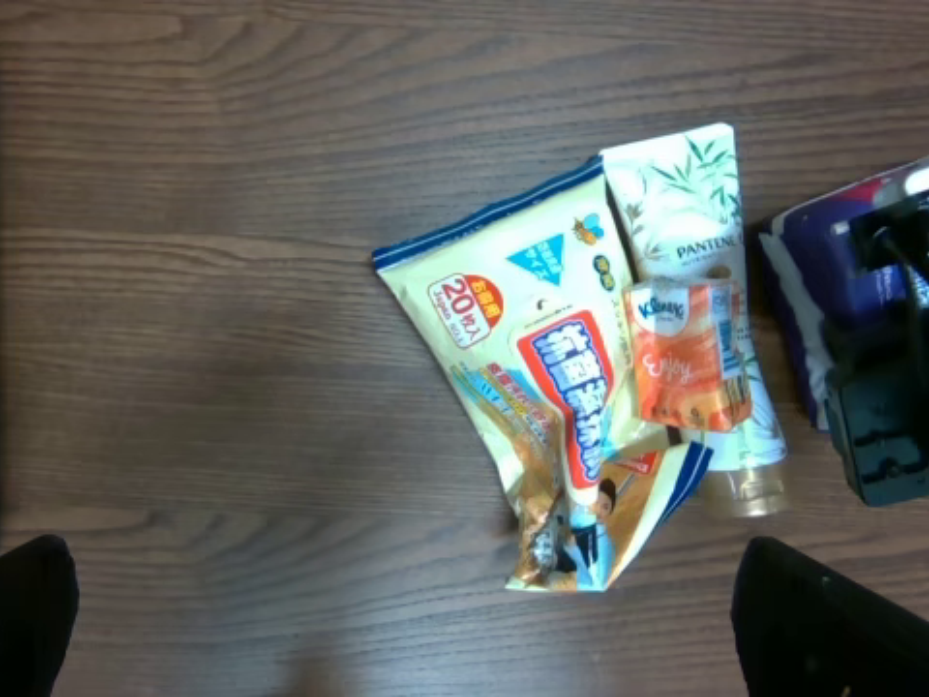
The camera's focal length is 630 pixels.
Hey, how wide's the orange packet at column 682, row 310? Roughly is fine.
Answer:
Roughly 5 cm.
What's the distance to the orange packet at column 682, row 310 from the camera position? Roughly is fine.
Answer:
Roughly 31 cm.
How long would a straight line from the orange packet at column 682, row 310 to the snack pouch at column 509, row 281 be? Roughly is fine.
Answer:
Close to 8 cm.
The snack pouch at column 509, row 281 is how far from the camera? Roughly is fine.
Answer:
Looks like 33 cm.
